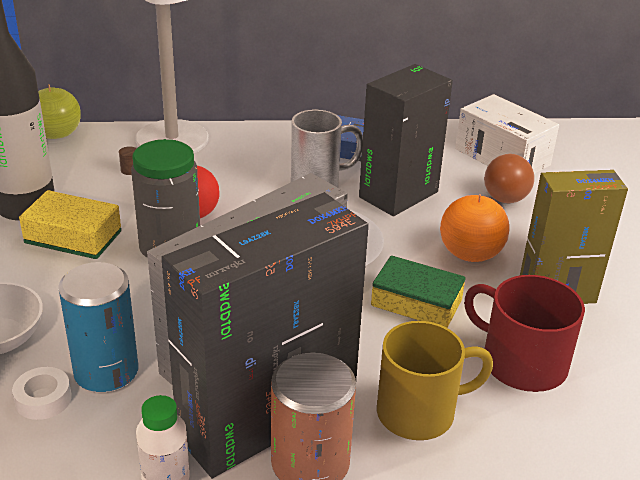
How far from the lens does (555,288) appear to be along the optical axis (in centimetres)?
95.4

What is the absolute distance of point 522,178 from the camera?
1.181m

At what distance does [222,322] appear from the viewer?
730mm

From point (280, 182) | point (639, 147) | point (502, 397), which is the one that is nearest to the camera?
point (502, 397)

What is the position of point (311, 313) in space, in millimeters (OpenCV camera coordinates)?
(-8, 65, 798)

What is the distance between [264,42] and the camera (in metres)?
1.631

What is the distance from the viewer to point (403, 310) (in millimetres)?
1017

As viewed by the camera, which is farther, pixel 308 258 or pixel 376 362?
pixel 376 362

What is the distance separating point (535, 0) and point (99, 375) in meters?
1.110

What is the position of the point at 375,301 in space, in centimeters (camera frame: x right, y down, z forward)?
(6.4, 7.0, 102.8)

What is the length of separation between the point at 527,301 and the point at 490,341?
7.0cm

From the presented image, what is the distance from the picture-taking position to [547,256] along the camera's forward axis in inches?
39.45

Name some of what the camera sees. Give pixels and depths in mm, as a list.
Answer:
- sponge (71,224): 1079 mm
- mug (522,344): 900 mm

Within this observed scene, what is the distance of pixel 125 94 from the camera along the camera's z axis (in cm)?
166.9

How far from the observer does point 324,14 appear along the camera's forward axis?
1609 mm

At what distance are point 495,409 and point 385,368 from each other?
13.9 centimetres

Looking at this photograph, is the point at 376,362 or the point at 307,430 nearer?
the point at 307,430

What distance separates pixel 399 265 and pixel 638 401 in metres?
0.297
